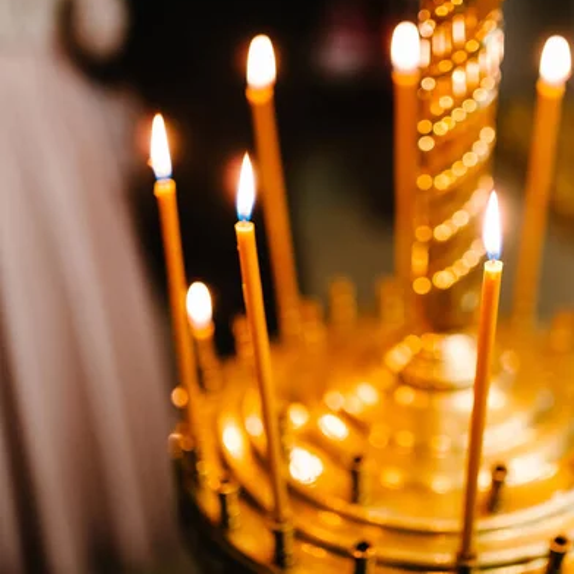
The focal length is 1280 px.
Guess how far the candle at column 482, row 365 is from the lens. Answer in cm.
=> 63.7 centimetres
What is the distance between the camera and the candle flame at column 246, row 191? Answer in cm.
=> 65.6 centimetres
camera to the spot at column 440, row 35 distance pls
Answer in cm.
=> 71.8 centimetres
